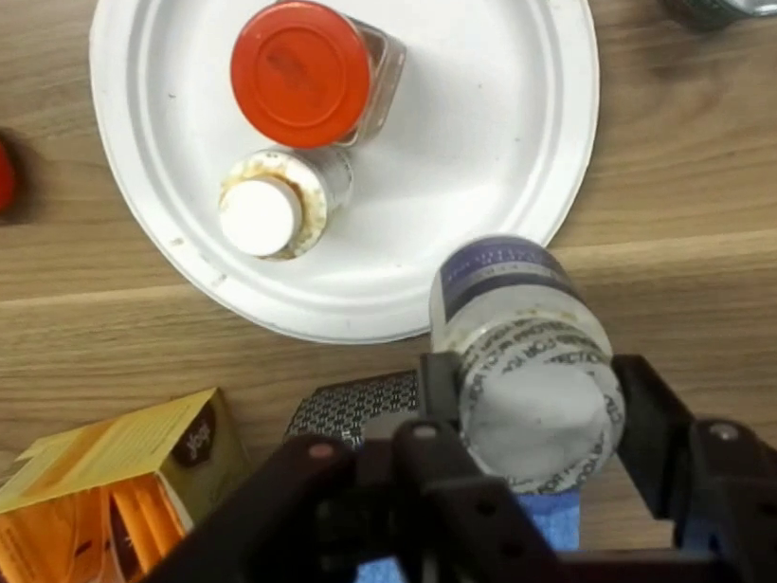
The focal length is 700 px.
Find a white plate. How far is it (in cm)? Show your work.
Location: (469, 170)
Endpoints: (106, 150), (590, 150)
Size in the image = 590 - 106 = 484 px
True size: about 21.5 cm
Depth = focal length * true size / size in the image = 700 * 21.5 / 484 = 31.1 cm
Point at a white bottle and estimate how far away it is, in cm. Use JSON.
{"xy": [284, 191], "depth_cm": 23.8}
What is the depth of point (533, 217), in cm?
31.0
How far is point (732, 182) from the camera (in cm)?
31.6
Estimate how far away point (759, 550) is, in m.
0.088
